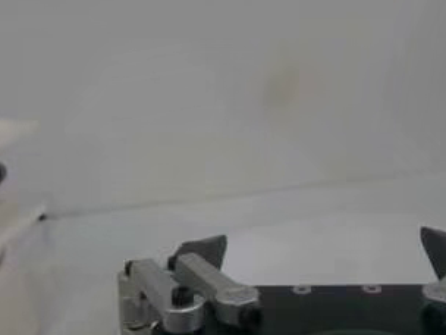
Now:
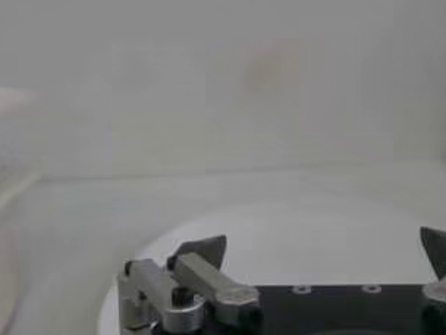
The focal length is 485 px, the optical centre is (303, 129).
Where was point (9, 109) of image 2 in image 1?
[13, 140]
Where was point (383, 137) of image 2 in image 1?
[414, 147]
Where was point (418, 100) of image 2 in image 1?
out of view
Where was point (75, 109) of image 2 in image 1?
[100, 138]
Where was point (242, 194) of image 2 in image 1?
[269, 215]
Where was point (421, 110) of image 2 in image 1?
out of view
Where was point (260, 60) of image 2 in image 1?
[280, 77]
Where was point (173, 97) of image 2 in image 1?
[195, 120]
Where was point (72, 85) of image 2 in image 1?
[96, 115]
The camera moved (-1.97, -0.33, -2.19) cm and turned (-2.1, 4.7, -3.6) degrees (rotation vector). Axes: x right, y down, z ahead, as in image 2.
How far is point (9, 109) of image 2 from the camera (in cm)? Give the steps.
Match in image 1: (13, 140)
Lens distortion: small
Without the rotation = (13, 140) rotated by (2.1, -4.7, 3.6) degrees = (-44, 102)
Disparity in x = -44 - 9 = -53 px
Pixels from centre = -44 - 303 = -347 px
Depth = (focal length × move right - pixels from centre × move ahead) / disparity = (485 × (-1.97) - (-347) × (-2.19)) / (-53) = (-955.45 - 759.93) / (-53) = -1715.38 / (-53) = 32.4 cm
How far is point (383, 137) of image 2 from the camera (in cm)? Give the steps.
Match in image 1: (414, 147)
Lens distortion: small
Without the rotation = (414, 147) rotated by (2.1, -4.7, 3.6) degrees = (372, 135)
Disparity in x = 372 - 383 = -11 px
Pixels from centre = 372 - 303 = 69 px
Depth = (focal length × move right - pixels from centre × move ahead) / disparity = (485 × (-1.97) - 69 × (-2.19)) / (-11) = (-955.45 - (-151.11)) / (-11) = -804.34 / (-11) = 73.1 cm
